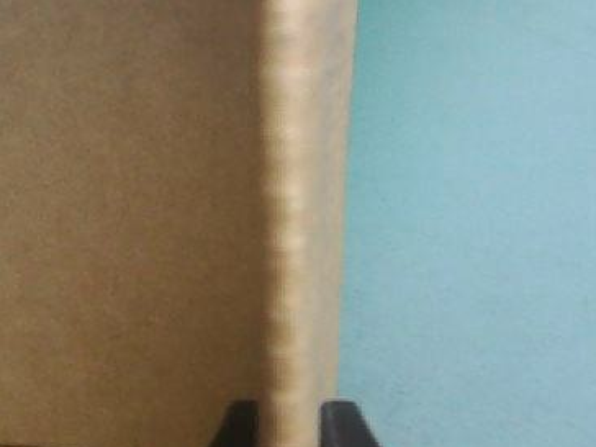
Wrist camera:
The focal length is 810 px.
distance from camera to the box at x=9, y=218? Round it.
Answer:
0.17 m
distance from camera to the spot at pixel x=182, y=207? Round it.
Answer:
0.17 m
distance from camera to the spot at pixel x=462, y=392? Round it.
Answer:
0.43 m
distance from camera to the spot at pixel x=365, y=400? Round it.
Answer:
0.42 m
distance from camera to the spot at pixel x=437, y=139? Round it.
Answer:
0.50 m
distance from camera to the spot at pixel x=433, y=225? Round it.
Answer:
0.47 m
